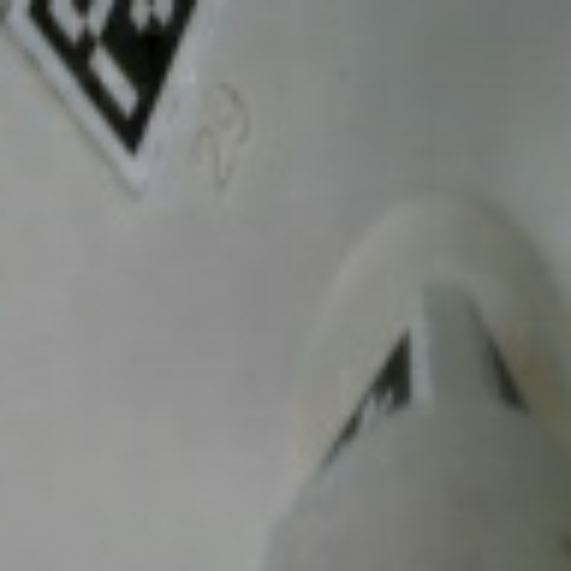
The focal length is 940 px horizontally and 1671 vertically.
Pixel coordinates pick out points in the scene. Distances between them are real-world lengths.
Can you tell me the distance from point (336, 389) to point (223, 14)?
0.037m

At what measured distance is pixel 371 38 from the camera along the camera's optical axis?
0.461ft

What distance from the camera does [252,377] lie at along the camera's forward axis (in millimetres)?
151

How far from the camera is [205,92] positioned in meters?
0.146

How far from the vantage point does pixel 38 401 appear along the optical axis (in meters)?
0.158

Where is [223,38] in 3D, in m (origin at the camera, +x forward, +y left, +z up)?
(0.145, 0.009, 0.021)

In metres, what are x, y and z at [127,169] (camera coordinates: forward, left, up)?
(0.150, 0.024, 0.010)

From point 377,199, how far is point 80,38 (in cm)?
4.7

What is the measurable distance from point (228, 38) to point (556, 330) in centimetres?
5.6

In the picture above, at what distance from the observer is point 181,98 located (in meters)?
0.147

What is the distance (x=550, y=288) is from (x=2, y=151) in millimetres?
86

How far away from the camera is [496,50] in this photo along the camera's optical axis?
0.450 ft

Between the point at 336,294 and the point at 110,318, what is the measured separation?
0.036 metres

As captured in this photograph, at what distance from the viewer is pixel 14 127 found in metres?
0.153

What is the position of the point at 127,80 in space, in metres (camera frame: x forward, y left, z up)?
(0.148, 0.024, 0.018)

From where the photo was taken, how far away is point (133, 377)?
0.507 feet

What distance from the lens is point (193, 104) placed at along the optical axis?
0.482ft
